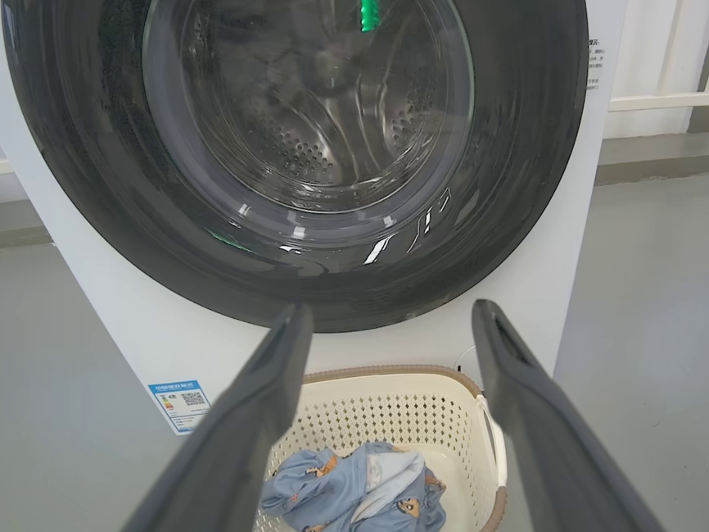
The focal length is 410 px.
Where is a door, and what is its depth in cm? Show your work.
Location: (535, 163)
Endpoints: (36, 145), (573, 145)
Apparent span = 573 − 36 = 537 px
Real span ≈ 46.7 cm
Depth = focal length × real span / apparent span = 410 × 46.7 / 537 = 35.7 cm
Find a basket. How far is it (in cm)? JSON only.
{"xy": [389, 416], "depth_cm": 55.2}
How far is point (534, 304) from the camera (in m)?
0.533
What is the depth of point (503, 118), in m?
0.372
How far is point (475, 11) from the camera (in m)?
0.328
